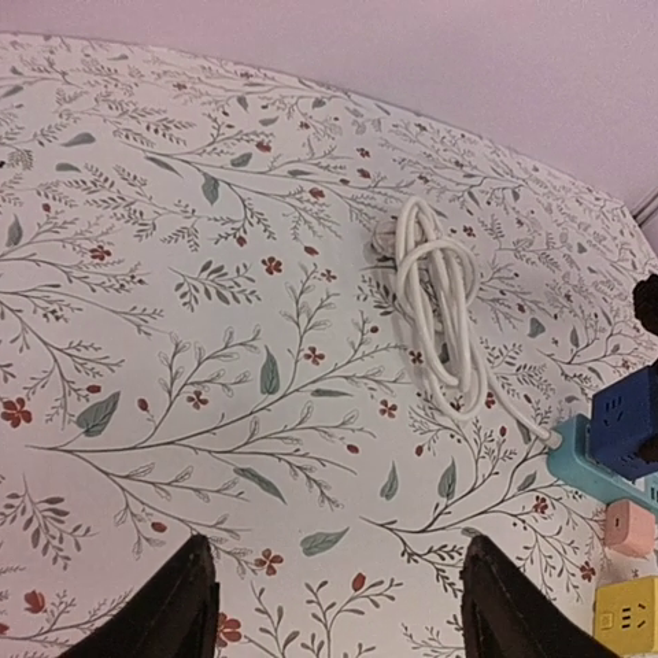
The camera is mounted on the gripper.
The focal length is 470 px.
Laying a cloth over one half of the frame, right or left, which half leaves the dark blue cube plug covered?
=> right
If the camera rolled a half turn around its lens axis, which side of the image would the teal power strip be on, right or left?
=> left
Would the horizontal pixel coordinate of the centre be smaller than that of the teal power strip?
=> yes
